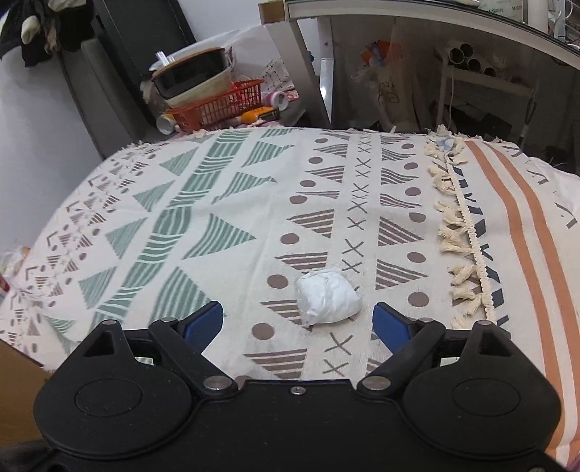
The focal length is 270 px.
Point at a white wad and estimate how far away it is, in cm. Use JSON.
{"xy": [326, 296], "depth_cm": 18.9}
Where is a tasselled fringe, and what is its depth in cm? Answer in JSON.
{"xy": [460, 232], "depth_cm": 23.2}
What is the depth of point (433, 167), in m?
0.296
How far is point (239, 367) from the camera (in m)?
0.183
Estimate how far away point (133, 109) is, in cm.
57.7
